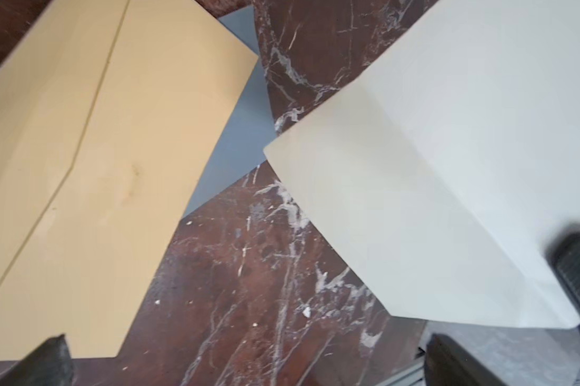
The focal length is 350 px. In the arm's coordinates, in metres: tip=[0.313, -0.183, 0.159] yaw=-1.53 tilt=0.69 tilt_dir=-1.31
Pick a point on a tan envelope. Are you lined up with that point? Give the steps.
Tan envelope: at (47, 189)
Where the gripper would land, going straight down: (86, 181)
Error right in the picture ≈ -0.020 m
Error up in the picture ≈ 0.001 m
Picture right, in the arm's axes = (cos(yaw), sin(yaw)) = (cos(-1.53), sin(-1.53)) = (0.041, -0.999)
Picture up, in the arm's axes = (-sin(yaw), cos(yaw)) = (0.999, 0.041)
Move = error right · picture right + error up · picture up = -0.020 · (0.041, -0.999) + 0.001 · (0.999, 0.041) = (0.000, 0.020) m
Target = tip + move = (0.313, -0.183) + (0.000, 0.020) = (0.313, -0.163) m
Length of the move = √(0.000² + 0.020²) = 0.02000 m
Lined up (within 0.02 m)? 0.02000 ≥ 0.02, so no
